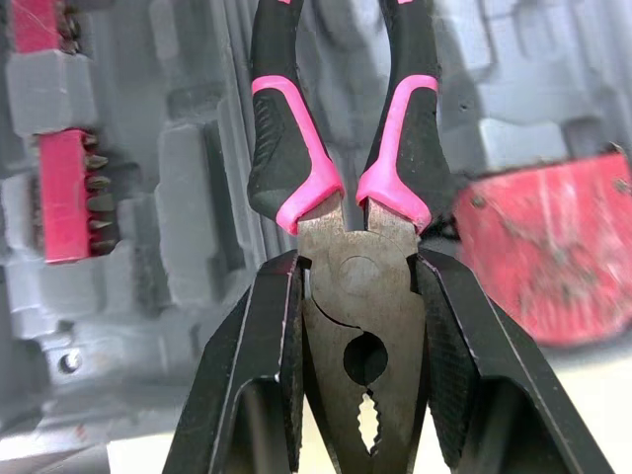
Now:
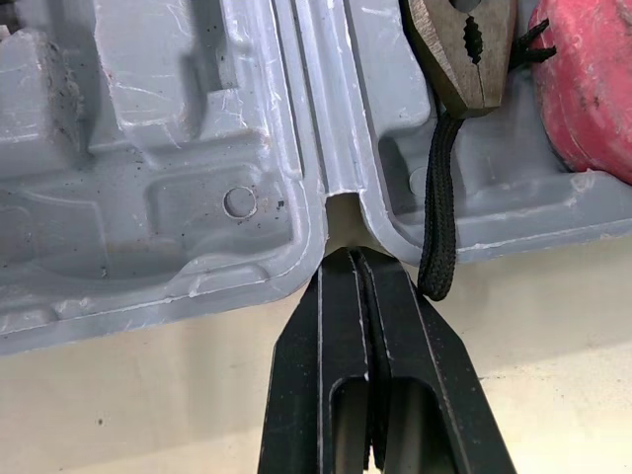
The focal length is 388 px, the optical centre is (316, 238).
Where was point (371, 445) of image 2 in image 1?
on the gripper
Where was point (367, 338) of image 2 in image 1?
on the gripper
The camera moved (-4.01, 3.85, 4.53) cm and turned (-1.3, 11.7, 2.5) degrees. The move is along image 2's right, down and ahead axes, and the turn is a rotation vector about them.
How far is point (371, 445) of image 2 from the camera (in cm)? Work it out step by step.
Match in image 1: it moves with the camera, so can't triangulate
Depth by eye ~ 6.7 cm
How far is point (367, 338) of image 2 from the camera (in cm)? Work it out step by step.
Match in image 1: it moves with the camera, so can't triangulate
Depth by eye ~ 6.5 cm
